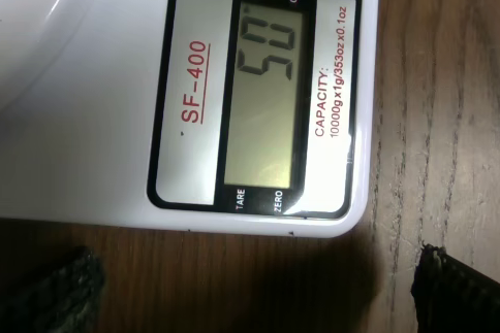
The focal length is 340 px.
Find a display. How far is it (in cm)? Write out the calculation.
Pixel: (270, 38)
Edge pixels: (258, 185), (274, 8)
Span in pixels = √((274 - 258)² + (185 - 8)²) = 178 px
Real span ≈ 5.2 cm
Depth = focal length × real span / span in pixels = 340 × 5.2 / 178 = 9.9 cm
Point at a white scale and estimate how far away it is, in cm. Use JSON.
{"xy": [152, 91], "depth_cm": 9.0}
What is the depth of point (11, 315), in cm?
6.6
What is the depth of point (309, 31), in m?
0.100
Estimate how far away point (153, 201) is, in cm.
8.7
